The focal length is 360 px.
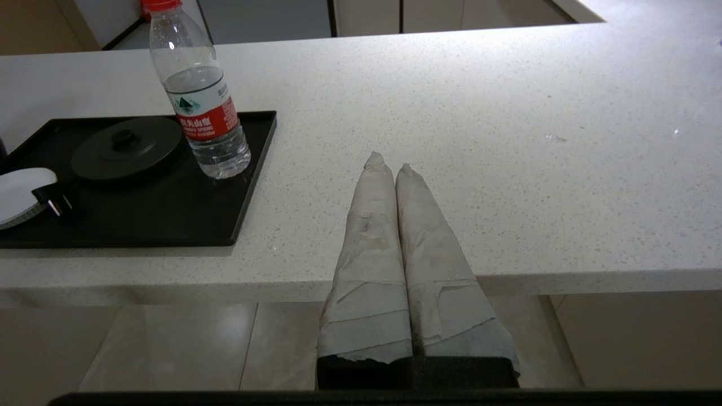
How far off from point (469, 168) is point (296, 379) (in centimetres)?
90.5

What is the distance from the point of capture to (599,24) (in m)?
0.716

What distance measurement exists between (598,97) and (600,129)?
8.7cm

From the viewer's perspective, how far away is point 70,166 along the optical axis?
1.588ft

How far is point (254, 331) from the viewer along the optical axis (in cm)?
117.2

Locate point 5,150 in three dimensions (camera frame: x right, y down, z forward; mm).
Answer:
(-502, -80, 501)

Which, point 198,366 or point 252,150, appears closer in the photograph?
point 252,150

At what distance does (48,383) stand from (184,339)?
0.349m

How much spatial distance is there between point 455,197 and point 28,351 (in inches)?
47.52

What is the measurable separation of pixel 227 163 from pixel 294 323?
34.21 inches

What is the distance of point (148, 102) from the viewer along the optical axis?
60.6 centimetres

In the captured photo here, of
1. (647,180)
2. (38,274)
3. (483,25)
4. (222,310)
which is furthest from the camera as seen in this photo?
(483,25)

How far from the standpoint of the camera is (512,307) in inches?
46.35

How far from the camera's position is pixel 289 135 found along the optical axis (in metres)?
0.512

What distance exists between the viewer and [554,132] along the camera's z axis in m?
0.476

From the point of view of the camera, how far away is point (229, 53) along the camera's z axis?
734 millimetres

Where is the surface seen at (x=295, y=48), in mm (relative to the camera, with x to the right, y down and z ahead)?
(-135, -320, 726)

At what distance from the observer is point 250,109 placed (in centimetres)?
56.9

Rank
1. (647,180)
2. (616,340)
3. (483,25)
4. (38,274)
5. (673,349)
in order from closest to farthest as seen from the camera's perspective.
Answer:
(38,274) < (647,180) < (673,349) < (616,340) < (483,25)

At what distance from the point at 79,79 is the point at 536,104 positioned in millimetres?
825

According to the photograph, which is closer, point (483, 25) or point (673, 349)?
point (673, 349)

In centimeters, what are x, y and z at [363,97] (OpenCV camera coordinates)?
(0.2, -17.3, 57.2)

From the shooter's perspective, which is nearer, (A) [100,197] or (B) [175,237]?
(B) [175,237]
